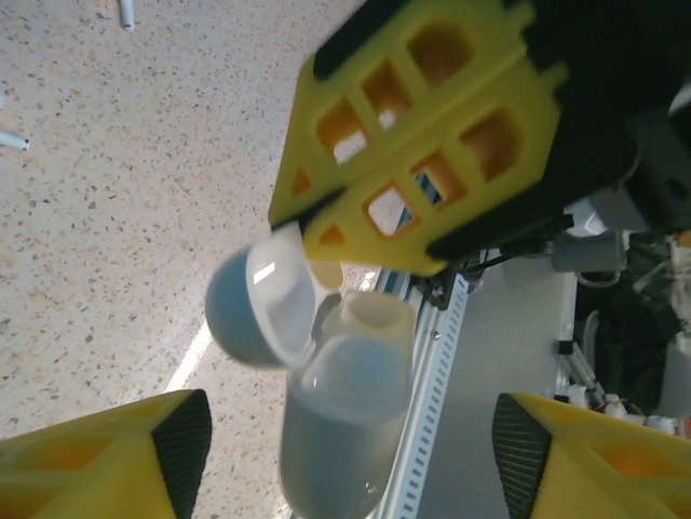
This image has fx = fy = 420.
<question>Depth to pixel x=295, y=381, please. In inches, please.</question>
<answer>It's about 3.0 inches away.</answer>
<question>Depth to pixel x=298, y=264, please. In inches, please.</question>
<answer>It's about 3.4 inches away.</answer>
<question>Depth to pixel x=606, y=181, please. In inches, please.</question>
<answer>It's about 2.7 inches away.</answer>
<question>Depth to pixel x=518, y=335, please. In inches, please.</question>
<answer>It's about 26.2 inches away.</answer>
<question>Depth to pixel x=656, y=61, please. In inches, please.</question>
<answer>It's about 2.4 inches away.</answer>
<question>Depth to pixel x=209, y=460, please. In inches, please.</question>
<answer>It's about 10.3 inches away.</answer>
